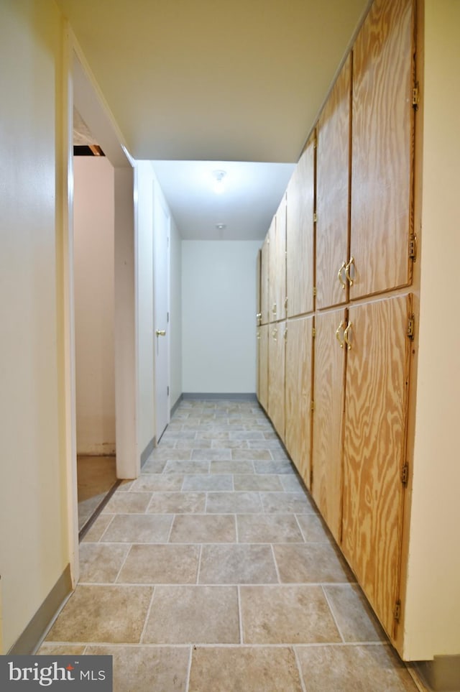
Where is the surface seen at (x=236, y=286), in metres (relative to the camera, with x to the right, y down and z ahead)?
(0.11, -0.98, 4.91)

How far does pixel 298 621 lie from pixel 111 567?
0.79m

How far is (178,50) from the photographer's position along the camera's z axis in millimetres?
1204

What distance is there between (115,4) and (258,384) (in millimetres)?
3879

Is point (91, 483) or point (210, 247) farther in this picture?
point (210, 247)

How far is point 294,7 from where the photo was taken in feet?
3.43

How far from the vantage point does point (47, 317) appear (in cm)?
103

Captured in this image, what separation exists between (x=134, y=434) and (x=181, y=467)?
1.57 feet

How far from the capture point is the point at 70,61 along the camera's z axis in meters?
1.13

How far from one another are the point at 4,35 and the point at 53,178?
0.35 metres

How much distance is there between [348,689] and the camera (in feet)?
2.75

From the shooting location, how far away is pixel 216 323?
491 centimetres

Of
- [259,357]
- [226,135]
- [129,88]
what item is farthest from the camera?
[259,357]

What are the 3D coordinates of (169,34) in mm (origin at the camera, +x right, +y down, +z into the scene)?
(-229, -1192, 1140)

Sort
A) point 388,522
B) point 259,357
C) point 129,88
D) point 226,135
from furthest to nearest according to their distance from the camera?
point 259,357 > point 226,135 > point 129,88 > point 388,522

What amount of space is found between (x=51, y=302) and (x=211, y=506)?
141cm

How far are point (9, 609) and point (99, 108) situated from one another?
1.98 m

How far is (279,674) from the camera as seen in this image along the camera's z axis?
0.87m

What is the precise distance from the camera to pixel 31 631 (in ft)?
3.02

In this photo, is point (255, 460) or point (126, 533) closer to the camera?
point (126, 533)

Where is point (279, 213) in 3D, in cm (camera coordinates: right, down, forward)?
(43, -113, 254)

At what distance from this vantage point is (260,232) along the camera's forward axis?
14.8 feet

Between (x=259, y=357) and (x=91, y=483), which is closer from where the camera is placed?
(x=91, y=483)
